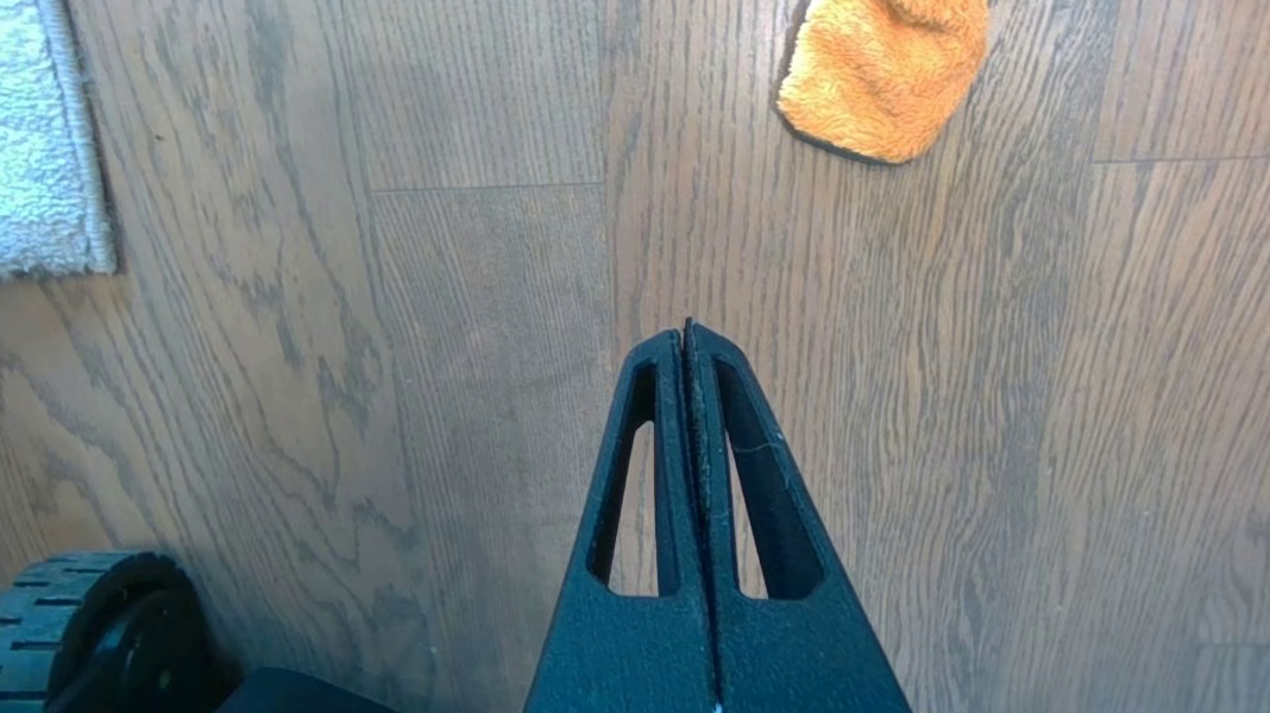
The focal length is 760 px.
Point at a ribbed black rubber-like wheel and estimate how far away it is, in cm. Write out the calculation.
Pixel: (50, 614)
Edges: (13, 582), (83, 662)
Size in pixels = sqrt((83 - 13)**2 + (662 - 582)**2) = 106 px
True size ~ 5.8 cm
Distance = focal length * true size / size in pixels = 760 * 5.8 / 106 = 41.6 cm
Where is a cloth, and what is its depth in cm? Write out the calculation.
Pixel: (890, 44)
Edges: (805, 18), (976, 73)
Size in pixels = sqrt((976 - 805)**2 + (73 - 18)**2) = 180 px
True size ~ 8.3 cm
Distance = focal length * true size / size in pixels = 760 * 8.3 / 180 = 35.0 cm
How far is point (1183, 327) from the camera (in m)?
0.425
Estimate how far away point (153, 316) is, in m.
0.435
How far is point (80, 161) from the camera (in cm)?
39.5
